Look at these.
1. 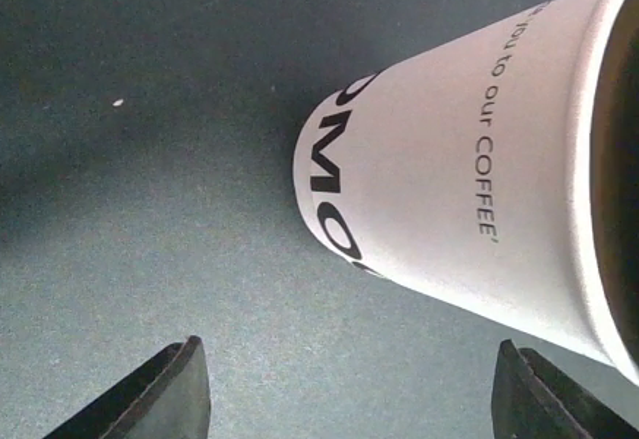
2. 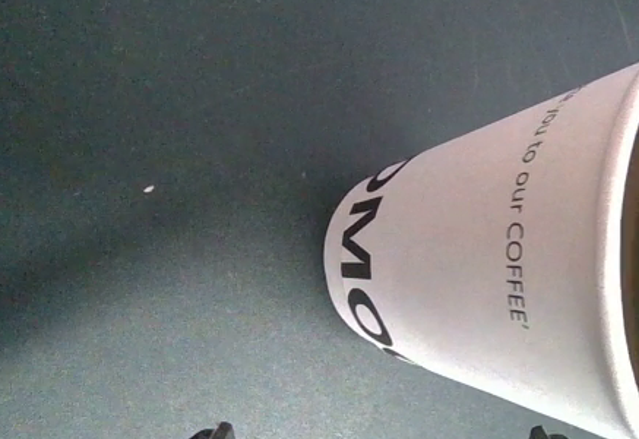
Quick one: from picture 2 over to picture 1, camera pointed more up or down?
Down
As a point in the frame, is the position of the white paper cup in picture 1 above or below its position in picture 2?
Above
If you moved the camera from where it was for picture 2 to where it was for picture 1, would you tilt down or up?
Down
